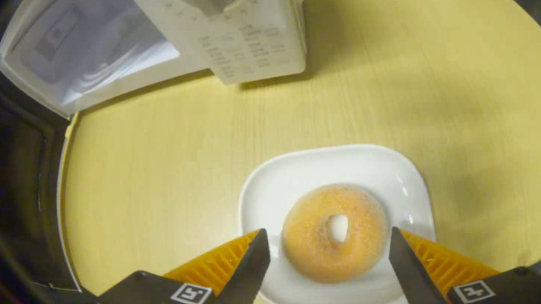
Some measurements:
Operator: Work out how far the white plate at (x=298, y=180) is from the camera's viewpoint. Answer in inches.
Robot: 7.3 in
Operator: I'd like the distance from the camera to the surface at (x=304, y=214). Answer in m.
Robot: 0.158 m
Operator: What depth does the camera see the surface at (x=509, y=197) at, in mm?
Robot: 121 mm
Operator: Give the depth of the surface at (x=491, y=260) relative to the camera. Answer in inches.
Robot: 4.4 in
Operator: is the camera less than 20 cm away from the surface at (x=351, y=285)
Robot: yes
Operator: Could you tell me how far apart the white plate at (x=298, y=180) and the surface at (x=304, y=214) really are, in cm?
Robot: 3.6 cm
